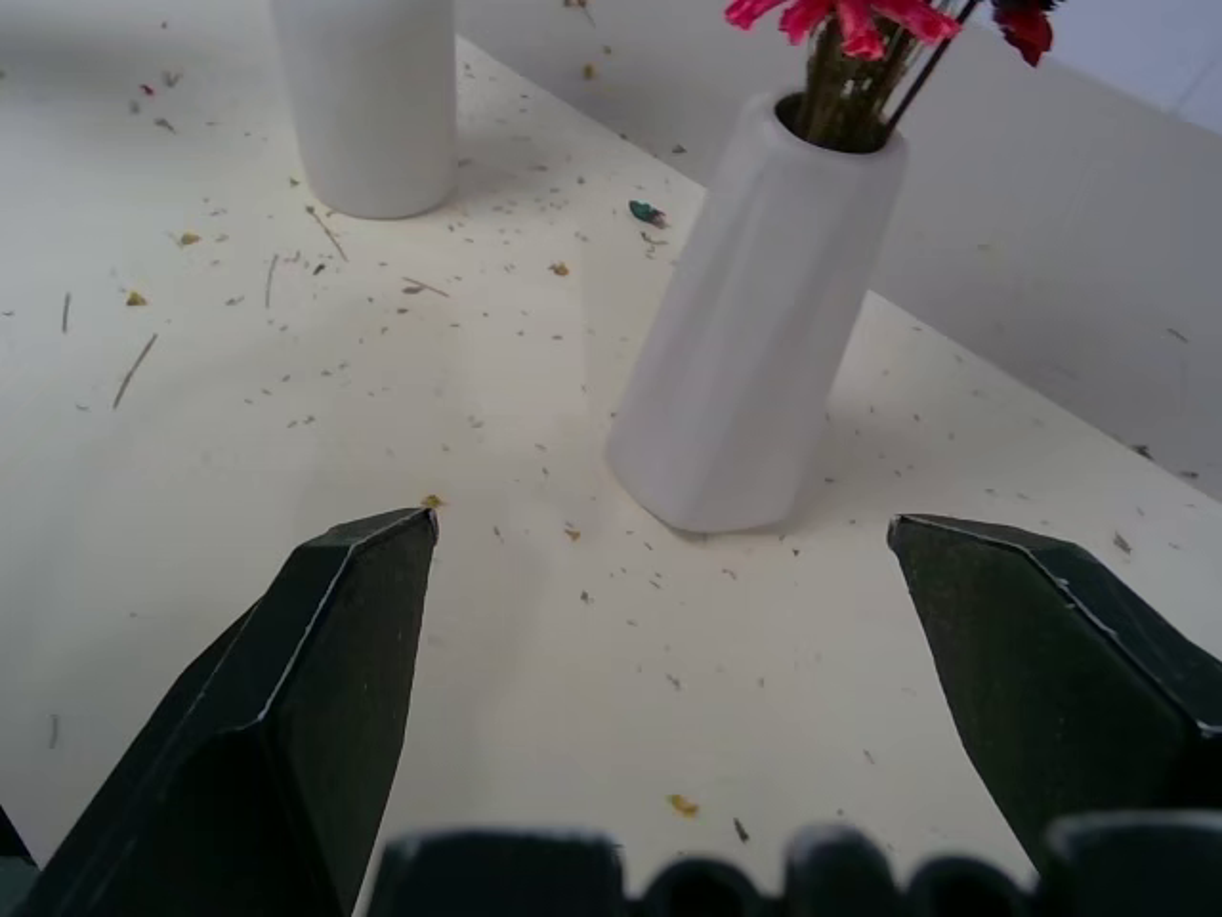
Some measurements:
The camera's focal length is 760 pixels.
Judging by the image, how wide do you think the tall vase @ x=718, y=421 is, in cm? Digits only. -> 5.5
